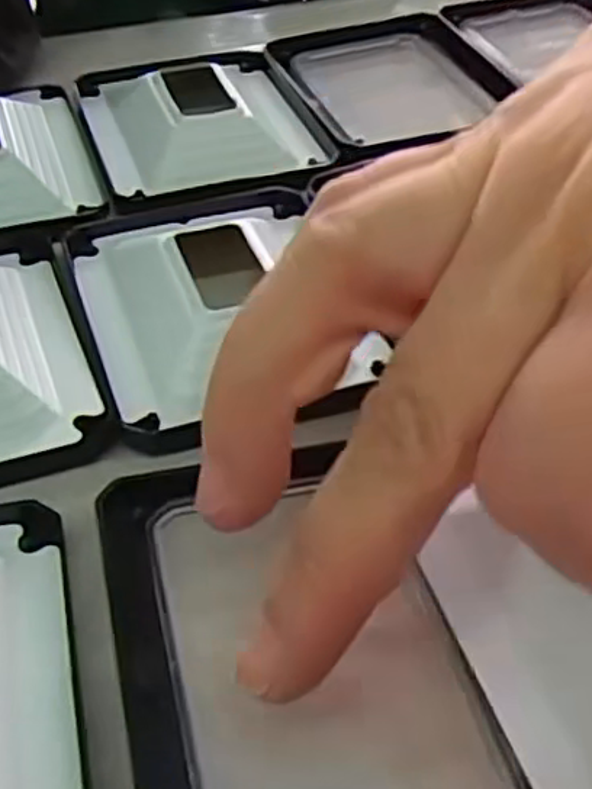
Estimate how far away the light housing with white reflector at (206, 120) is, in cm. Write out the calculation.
Opposite edges: (94, 147), (305, 110)
Physical span ≈ 6.7 cm
Span in the image = √((305 - 94)² + (147 - 110)²) = 214 px
Focal length ≈ 890 px
Distance from the camera = focal length × physical span / span in the image = 890 × 6.7 / 214 = 27.9 cm
